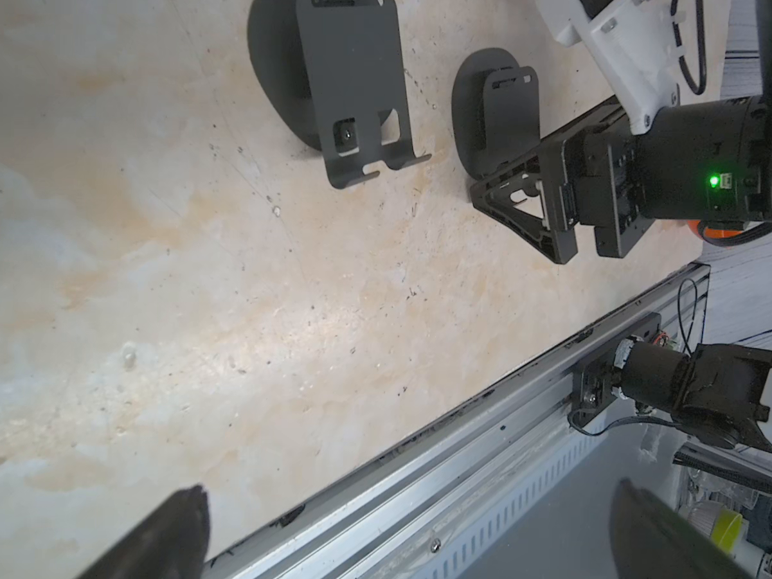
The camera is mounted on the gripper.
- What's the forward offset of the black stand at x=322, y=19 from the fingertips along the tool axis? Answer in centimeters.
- 15.1 cm
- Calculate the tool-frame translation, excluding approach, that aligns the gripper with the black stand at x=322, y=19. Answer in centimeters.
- left: 3.4 cm and up: 9.0 cm
